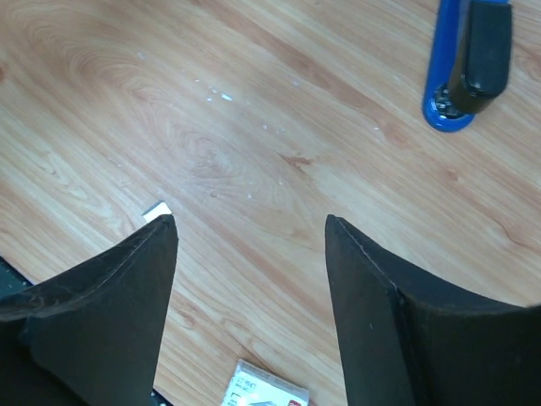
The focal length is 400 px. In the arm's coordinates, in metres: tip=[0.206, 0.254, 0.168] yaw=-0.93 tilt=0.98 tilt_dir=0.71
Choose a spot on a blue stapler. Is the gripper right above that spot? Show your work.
Blue stapler: pixel (471, 49)
Where the gripper would land: (267, 223)
Error right in the picture ≈ 0.128 m
Error up in the picture ≈ 0.102 m
Picture right, in the arm's axes = (cos(yaw), sin(yaw)) = (cos(-0.93), sin(-0.93)) = (0.598, -0.802)
Picture up, in the arm's axes = (-sin(yaw), cos(yaw)) = (0.802, 0.598)
Move = error right * picture right + error up * picture up = 0.128 * (0.598, -0.802) + 0.102 * (0.802, 0.598) = (0.158, -0.042) m
Target = tip + move = (0.206, 0.254) + (0.158, -0.042) = (0.364, 0.212) m
Length of the move = sqrt(0.158^2 + (-0.042)^2) = 0.163 m
Lined up (within 0.02 m)? 0.163 >= 0.02, so no
